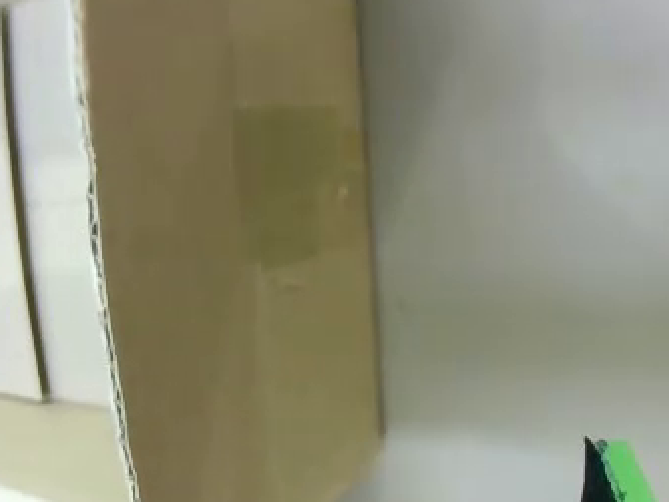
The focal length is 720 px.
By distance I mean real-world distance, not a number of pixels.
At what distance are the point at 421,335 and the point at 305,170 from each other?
0.326 feet

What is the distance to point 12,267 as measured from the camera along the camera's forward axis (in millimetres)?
420

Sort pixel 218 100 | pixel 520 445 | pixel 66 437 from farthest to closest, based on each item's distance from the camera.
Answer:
1. pixel 66 437
2. pixel 520 445
3. pixel 218 100

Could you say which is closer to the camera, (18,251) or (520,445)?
(520,445)

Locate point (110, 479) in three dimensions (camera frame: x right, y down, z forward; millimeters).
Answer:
(-102, 102, 308)

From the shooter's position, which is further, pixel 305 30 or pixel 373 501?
pixel 373 501

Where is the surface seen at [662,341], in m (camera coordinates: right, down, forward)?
(0.131, 0.035, 0.271)

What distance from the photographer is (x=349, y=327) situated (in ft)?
0.980

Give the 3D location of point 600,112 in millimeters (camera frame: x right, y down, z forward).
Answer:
(104, -56, 272)

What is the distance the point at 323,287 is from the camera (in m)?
0.277

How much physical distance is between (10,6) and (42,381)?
0.231 m

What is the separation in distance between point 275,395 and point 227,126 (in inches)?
3.65

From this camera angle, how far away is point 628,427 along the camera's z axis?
0.281m

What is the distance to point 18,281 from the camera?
1.372ft

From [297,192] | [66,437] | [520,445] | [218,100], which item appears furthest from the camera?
[66,437]

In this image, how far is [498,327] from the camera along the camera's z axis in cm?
30.2

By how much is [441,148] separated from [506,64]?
1.77 inches

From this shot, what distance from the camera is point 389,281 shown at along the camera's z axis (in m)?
0.322

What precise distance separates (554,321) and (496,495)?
85 millimetres

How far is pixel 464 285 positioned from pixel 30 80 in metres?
0.278

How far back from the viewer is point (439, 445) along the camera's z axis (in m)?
0.321

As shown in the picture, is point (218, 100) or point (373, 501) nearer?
point (218, 100)

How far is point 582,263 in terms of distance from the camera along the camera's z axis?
0.283m
